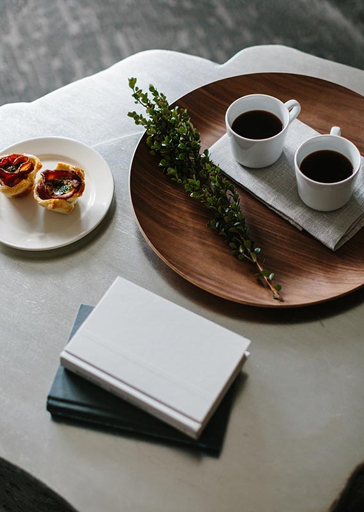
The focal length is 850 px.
* **the white hardcover book @ [157, 355] real width:** 11.7 cm.
* **the second white cup @ [264, 144] depth (from camera):** 105.6 cm.
* **the white hardcover book @ [157, 355] span:** 17.1 cm.
